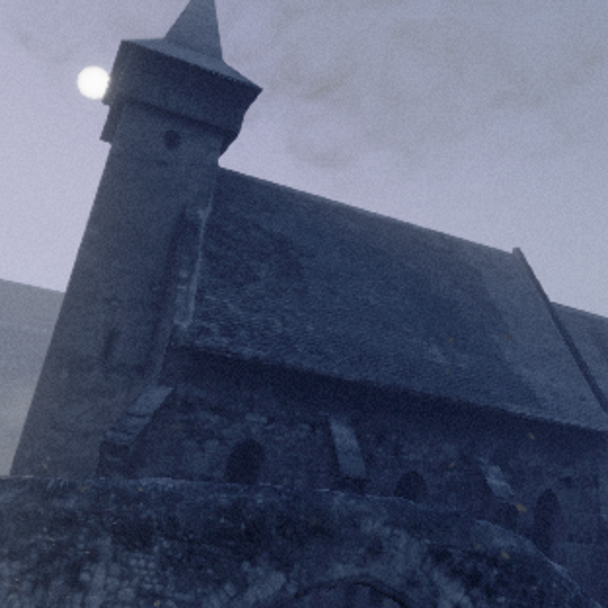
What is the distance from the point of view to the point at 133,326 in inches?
664

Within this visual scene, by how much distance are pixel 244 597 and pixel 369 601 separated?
6.15 metres

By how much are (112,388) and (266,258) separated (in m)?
5.23

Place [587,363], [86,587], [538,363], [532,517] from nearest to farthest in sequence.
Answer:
1. [86,587]
2. [532,517]
3. [538,363]
4. [587,363]

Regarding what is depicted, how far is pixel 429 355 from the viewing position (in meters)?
18.0

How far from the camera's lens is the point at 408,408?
16.9m

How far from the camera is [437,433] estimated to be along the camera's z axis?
56.3ft

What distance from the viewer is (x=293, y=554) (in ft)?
36.1

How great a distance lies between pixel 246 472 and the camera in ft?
50.7

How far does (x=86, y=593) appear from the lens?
1004 centimetres

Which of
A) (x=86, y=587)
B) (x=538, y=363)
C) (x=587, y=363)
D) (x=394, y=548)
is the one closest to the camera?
(x=86, y=587)

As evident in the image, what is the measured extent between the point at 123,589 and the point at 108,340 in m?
7.50

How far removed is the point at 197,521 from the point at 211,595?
105 cm

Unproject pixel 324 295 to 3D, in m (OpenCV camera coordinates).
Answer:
(0.58, -0.36, 17.88)

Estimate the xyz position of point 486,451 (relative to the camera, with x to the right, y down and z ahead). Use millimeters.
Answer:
(4854, 3728, 17678)

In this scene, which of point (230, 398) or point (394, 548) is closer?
point (394, 548)

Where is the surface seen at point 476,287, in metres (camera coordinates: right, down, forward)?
(5.89, -0.69, 21.54)

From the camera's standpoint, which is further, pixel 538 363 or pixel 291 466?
pixel 538 363

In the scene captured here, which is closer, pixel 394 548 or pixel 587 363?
pixel 394 548

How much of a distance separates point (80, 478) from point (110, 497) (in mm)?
6269

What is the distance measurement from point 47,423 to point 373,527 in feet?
28.1

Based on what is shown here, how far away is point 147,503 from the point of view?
34.4 feet

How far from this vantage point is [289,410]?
51.4 ft
